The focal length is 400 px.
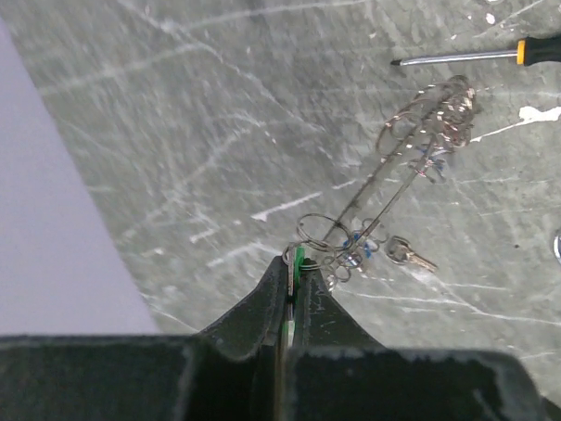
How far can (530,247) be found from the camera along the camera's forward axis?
1.077 feet

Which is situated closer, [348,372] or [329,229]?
[348,372]

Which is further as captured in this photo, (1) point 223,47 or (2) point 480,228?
(1) point 223,47

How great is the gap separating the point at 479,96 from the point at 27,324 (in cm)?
57.6

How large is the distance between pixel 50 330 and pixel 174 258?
180 millimetres

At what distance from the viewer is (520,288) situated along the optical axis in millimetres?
343

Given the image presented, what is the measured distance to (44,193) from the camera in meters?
0.586

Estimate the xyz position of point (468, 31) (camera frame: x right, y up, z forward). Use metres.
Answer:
(0.149, 0.142, 0.304)

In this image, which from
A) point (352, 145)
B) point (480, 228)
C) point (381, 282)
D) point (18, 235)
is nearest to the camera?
point (480, 228)

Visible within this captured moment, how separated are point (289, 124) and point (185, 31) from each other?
0.514 feet

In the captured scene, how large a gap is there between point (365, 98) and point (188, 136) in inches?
8.86

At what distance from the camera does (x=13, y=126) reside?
57.8 cm

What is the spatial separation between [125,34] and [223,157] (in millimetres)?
188

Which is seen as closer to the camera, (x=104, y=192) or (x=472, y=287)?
(x=472, y=287)

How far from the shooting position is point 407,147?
35.8 cm

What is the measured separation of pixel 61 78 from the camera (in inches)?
22.56

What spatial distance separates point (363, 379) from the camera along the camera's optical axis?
0.103ft

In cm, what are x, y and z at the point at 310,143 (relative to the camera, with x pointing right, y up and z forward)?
(3.1, 6.8, 40.8)

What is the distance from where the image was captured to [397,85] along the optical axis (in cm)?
34.6

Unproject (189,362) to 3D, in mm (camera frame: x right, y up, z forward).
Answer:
(-8, -13, 34)

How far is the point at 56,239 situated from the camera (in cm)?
58.0

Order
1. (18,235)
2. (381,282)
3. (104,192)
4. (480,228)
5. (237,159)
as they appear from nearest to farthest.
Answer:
(480,228), (381,282), (237,159), (18,235), (104,192)

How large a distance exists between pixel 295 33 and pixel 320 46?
0.094 feet
